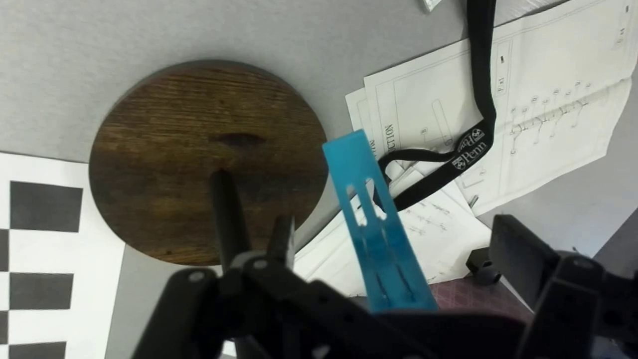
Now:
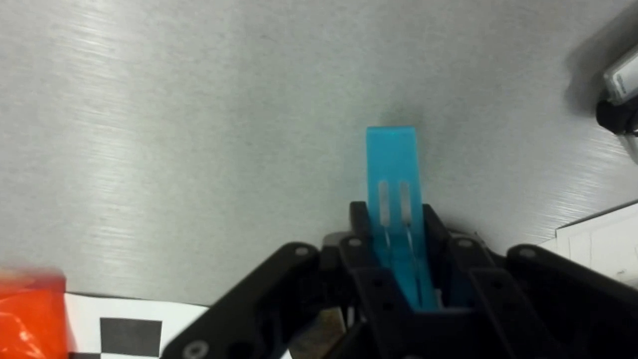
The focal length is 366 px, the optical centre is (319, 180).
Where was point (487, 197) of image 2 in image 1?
[297, 29]
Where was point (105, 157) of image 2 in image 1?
out of view
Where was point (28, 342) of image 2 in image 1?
out of view
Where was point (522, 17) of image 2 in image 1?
out of view
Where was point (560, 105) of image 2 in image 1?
out of view
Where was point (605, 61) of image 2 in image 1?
out of view
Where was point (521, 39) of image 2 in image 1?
out of view
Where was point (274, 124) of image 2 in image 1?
out of view
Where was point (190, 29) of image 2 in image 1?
out of view
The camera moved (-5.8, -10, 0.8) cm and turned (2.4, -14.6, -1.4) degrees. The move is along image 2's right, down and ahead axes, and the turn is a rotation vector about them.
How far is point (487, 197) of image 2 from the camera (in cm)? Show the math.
Match in image 1: (297, 29)
Lens distortion: small
With the camera's turn undone = (297, 29) rotated by (-2.4, 14.6, 1.4) degrees = (394, 45)
Parallax in y = 45 − 197 = -152 px
Pixels from centre = 45 − 180 = -135 px
Depth = (focal length × move down − pixels from centre × move ahead) / parallax = (366 × (-10) − (-135) × 0.8) / (-152) = (-3660 − (-108)) / (-152) = -3552 / (-152) = 23.4 cm
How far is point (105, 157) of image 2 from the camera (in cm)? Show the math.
Match in image 1: out of view, so can't triangulate
Depth ≈ 19.6 cm
